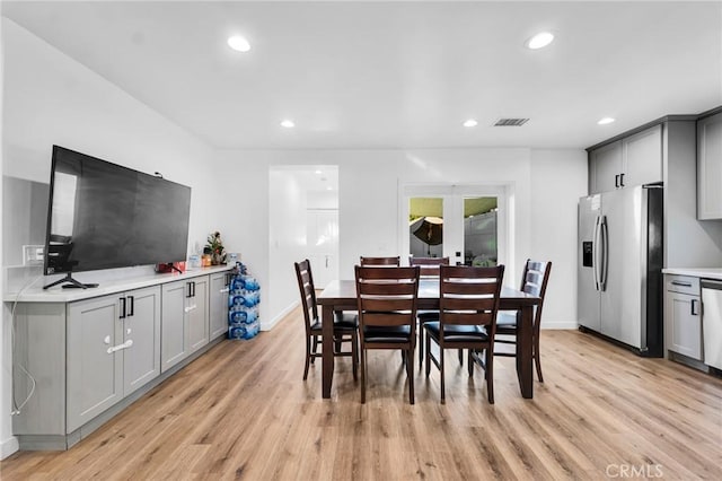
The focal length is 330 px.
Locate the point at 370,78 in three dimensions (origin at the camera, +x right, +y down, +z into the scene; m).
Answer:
(0.08, -1.31, 2.69)

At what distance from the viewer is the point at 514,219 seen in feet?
15.3

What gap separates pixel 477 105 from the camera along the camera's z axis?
3.25 meters

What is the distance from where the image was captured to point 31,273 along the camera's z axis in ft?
6.95

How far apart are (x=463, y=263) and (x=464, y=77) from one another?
2875mm

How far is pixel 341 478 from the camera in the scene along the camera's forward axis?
1744 millimetres

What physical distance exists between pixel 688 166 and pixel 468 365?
3220mm

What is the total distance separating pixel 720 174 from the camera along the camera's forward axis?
3334 mm

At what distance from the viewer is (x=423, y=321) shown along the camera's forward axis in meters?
3.04

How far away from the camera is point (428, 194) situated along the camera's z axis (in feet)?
16.1

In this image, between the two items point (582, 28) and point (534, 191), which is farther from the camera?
point (534, 191)

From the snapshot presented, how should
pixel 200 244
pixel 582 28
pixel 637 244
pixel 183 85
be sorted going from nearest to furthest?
pixel 582 28
pixel 183 85
pixel 637 244
pixel 200 244

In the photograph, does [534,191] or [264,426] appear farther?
[534,191]

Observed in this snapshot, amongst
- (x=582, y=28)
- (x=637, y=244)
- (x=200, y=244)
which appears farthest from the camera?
(x=200, y=244)

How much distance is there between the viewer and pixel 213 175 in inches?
185

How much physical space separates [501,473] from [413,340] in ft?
3.20

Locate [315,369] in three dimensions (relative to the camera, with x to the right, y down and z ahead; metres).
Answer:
(-0.45, 1.27, 3.27)

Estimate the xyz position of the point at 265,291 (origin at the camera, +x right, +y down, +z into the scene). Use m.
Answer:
(-1.34, 0.72, 4.67)

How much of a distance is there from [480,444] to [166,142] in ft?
13.0

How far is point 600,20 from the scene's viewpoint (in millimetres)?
1996

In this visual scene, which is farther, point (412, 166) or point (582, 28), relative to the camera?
point (412, 166)

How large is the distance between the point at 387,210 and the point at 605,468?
3468mm

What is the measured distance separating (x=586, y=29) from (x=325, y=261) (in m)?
7.07
